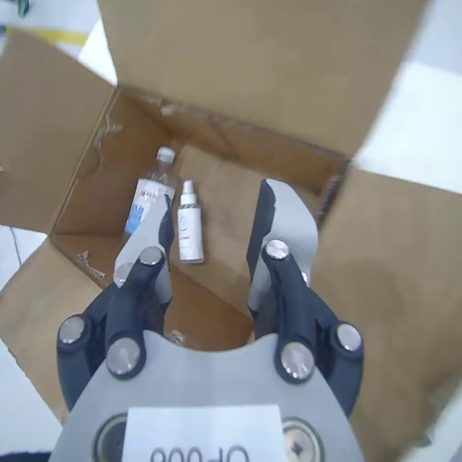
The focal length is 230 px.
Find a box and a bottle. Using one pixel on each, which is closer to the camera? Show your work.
Box: pixel (261, 72), depth ≈ 19.5 cm
Bottle: pixel (189, 213), depth ≈ 37.3 cm
Comparison: 19.5 < 37.3
Closer: box
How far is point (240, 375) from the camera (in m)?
0.057
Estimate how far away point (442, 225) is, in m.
0.149
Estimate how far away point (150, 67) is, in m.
0.263
